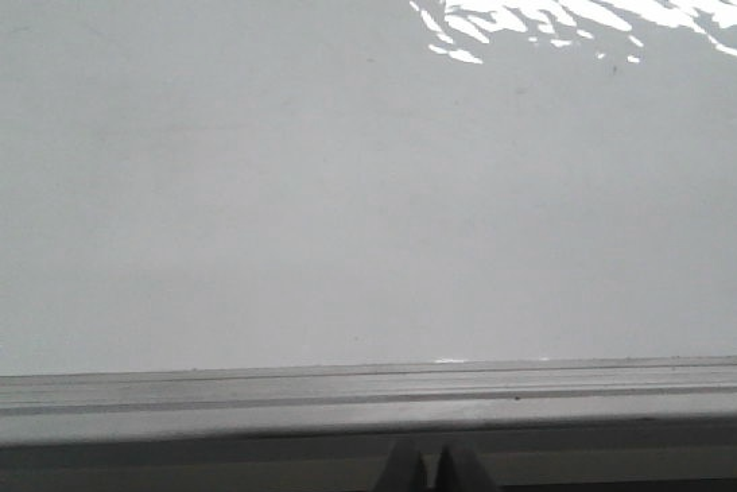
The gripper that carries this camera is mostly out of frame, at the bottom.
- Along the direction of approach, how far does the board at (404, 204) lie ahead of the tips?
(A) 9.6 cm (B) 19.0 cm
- (A) 9.6 cm
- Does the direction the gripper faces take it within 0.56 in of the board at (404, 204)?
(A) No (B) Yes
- (A) No
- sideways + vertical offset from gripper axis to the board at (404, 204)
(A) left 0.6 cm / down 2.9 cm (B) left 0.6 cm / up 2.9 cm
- (B) left 0.6 cm / up 2.9 cm
